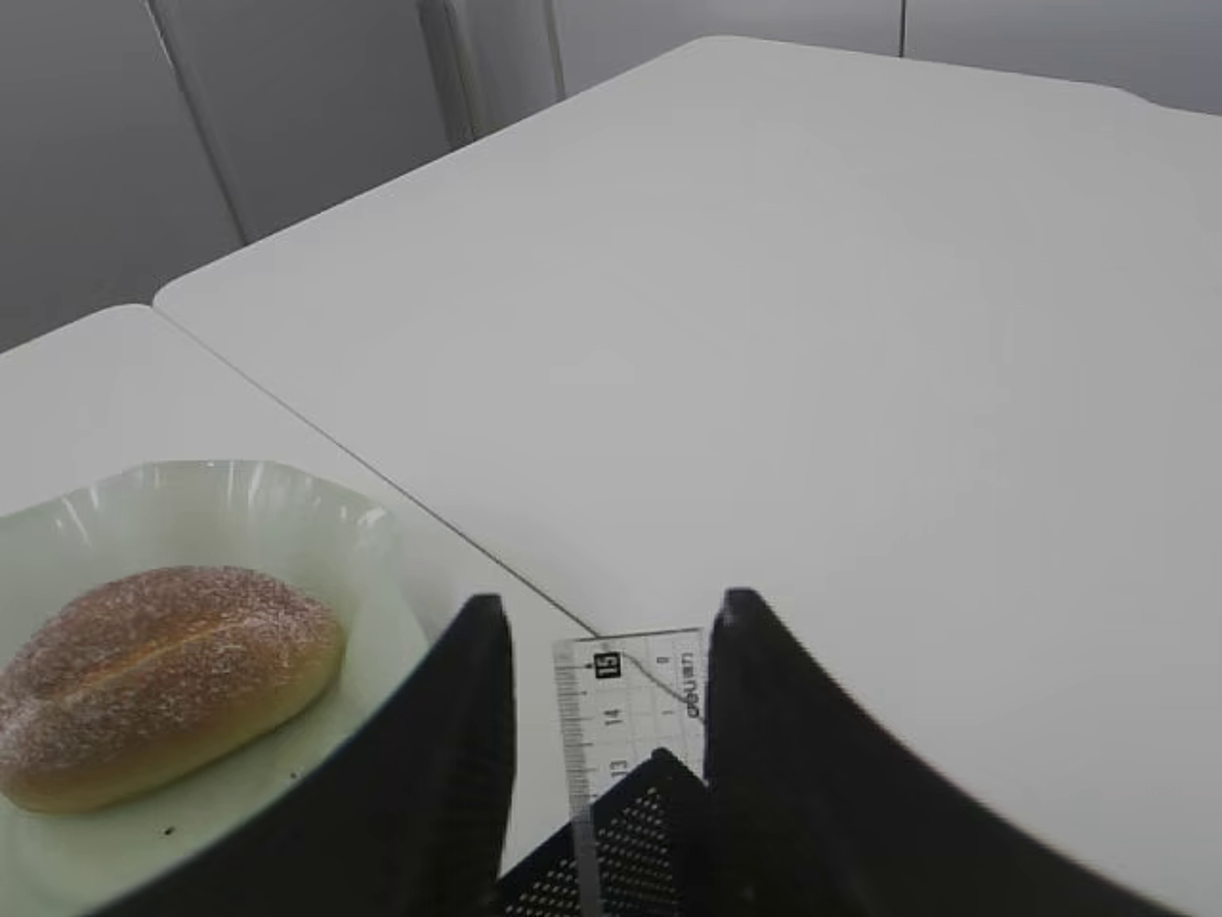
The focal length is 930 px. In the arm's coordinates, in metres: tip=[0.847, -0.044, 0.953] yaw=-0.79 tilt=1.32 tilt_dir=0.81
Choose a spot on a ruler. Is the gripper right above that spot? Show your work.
Ruler: pixel (631, 688)
Going straight down, the gripper lands: below the picture
Offset right in the picture ≈ 0.001 m
Offset up in the picture ≈ 0.029 m
Picture right, in the arm's axes = (cos(yaw), sin(yaw)) = (cos(-0.79), sin(-0.79)) = (0.704, -0.710)
Picture up, in the arm's axes = (-sin(yaw), cos(yaw)) = (0.710, 0.704)
Move = offset right * picture right + offset up * picture up = 0.001 * (0.704, -0.710) + 0.029 * (0.710, 0.704) = (0.021, 0.020) m
Target = tip + move = (0.847, -0.044) + (0.021, 0.020) = (0.868, -0.024) m
Length of the move = sqrt(0.021^2 + 0.020^2) = 0.029 m
Lined up (within 0.02 m)? 0.029 >= 0.02, so no
